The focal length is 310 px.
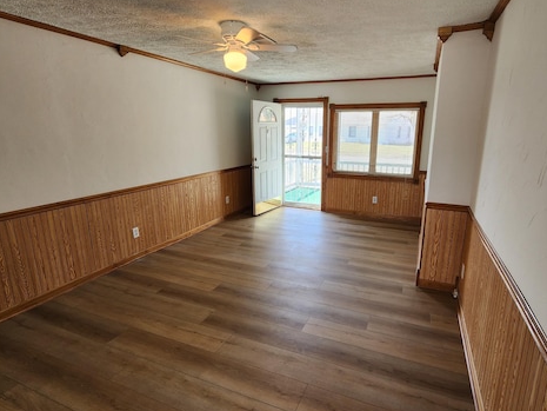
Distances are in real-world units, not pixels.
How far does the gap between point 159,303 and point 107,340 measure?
499mm

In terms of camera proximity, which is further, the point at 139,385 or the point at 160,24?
the point at 160,24

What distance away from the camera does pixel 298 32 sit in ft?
8.21

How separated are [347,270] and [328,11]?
7.53 feet

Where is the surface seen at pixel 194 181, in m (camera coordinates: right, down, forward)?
(-1.07, -0.33, 4.38)

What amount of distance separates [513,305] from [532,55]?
1086 mm

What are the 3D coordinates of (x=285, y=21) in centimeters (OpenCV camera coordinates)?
(10, -135, 227)

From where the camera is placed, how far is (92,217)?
3128mm

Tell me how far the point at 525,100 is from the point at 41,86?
329 cm

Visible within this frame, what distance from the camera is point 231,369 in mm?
1916

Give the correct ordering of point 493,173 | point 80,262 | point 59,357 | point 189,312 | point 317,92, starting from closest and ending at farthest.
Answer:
1. point 493,173
2. point 59,357
3. point 189,312
4. point 80,262
5. point 317,92

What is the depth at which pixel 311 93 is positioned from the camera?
16.8ft

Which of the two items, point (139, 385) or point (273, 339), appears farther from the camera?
point (273, 339)

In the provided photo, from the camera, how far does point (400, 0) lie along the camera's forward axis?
185cm

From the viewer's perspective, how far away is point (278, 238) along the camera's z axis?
4.10 metres

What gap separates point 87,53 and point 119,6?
102 cm

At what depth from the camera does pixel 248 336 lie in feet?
7.25

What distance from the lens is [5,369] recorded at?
2008 millimetres

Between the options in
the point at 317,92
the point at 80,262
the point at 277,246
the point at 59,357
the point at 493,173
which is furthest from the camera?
the point at 317,92

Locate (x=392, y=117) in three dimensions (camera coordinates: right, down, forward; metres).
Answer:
(1.87, -1.38, 4.67)

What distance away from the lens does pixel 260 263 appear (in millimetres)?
3368

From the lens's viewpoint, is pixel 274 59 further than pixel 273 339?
Yes

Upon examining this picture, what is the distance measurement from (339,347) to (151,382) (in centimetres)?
117
